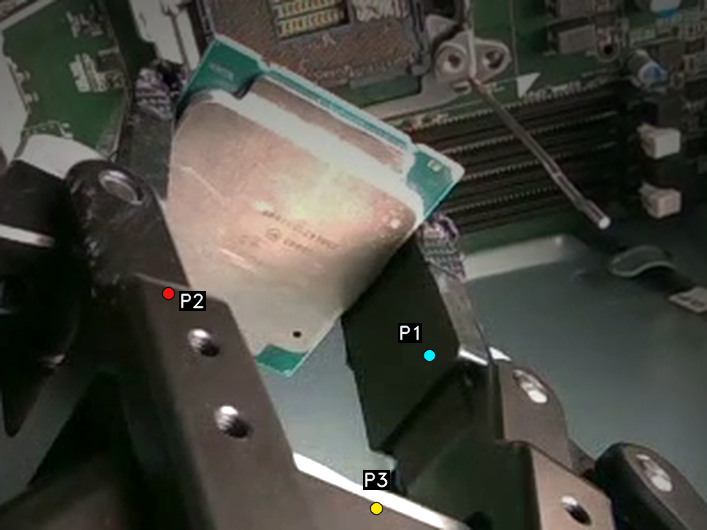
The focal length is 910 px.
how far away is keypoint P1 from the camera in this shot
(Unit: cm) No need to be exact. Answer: The depth is 13 cm.
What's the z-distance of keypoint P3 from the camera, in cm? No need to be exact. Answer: About 9 cm from the camera.
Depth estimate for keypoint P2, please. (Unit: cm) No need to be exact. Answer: Estimated at 9 cm.
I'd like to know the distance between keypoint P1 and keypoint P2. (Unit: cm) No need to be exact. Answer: I'd say 5 cm.
